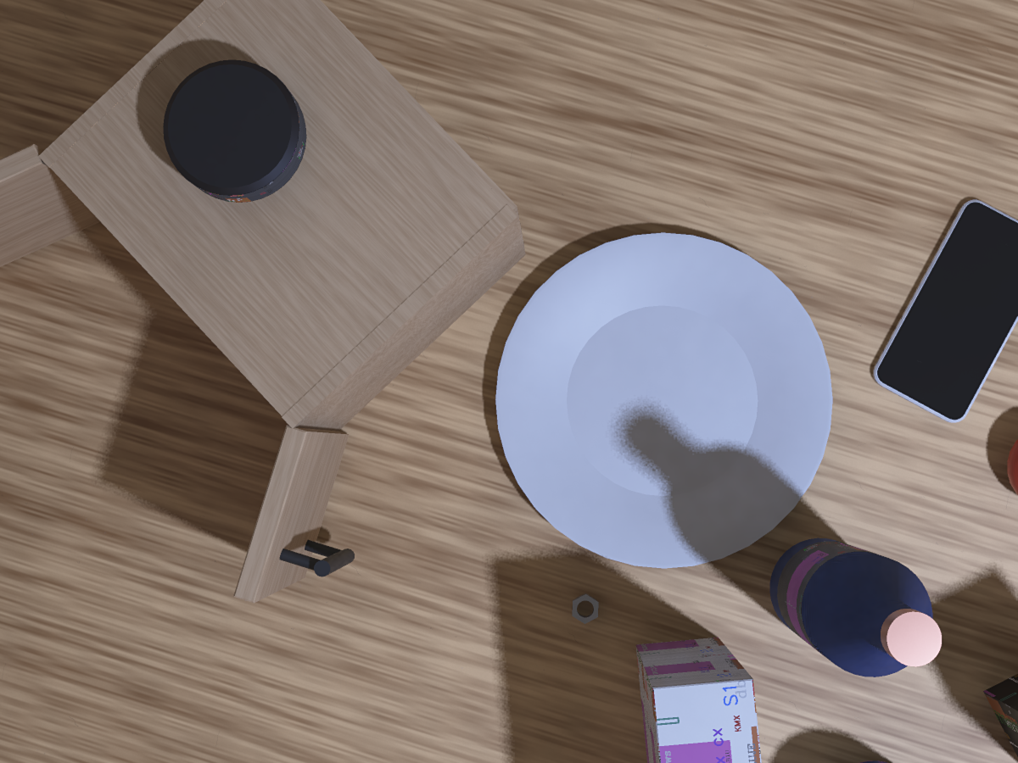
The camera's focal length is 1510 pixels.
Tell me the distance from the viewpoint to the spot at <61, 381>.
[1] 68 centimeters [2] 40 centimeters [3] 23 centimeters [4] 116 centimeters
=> [4] 116 centimeters
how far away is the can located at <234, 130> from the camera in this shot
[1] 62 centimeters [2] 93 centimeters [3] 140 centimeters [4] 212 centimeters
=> [2] 93 centimeters
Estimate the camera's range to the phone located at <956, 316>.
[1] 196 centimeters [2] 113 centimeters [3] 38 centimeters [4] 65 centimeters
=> [2] 113 centimeters
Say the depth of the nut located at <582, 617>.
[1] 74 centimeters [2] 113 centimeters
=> [2] 113 centimeters
